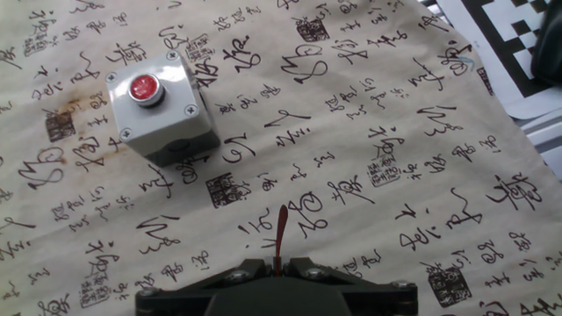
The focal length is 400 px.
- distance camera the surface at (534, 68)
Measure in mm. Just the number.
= 410
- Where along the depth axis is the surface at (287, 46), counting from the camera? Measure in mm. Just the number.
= 446
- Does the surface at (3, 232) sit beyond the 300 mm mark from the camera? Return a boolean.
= True
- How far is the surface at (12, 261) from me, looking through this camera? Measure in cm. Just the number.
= 40.1
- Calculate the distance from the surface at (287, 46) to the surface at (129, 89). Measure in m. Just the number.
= 0.183
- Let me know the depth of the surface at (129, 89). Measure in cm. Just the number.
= 34.2
